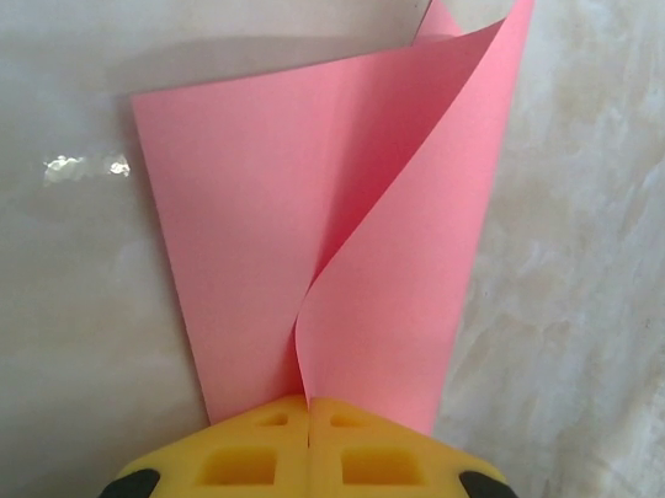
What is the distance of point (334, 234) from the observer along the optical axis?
0.281 feet

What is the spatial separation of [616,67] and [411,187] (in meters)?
0.111

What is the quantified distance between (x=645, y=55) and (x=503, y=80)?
4.28 inches

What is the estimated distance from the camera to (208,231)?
71 millimetres

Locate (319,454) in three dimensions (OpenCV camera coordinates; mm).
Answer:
(-2, 29, 68)

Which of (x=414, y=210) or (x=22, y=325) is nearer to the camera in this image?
(x=22, y=325)

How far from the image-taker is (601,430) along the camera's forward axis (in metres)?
0.208

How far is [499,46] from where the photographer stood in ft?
0.310

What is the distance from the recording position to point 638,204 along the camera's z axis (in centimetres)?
19.0

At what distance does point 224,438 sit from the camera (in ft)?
0.236

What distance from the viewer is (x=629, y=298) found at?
0.664 ft

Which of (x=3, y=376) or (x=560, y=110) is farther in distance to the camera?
(x=560, y=110)

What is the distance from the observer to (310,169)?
0.261 feet

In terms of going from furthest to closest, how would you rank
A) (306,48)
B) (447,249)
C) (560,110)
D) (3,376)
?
(560,110) → (447,249) → (306,48) → (3,376)

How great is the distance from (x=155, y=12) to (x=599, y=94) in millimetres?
140

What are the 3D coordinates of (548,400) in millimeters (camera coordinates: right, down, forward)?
(73, 51, 168)

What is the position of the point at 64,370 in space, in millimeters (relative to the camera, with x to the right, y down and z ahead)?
(-36, 16, 63)

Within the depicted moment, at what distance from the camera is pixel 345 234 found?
87 millimetres

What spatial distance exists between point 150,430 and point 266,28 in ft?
0.212

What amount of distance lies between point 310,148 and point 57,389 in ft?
0.168

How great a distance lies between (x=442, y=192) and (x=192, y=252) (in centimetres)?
5.0

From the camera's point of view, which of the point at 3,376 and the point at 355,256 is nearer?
the point at 3,376

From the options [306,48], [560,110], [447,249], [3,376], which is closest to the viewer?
[3,376]
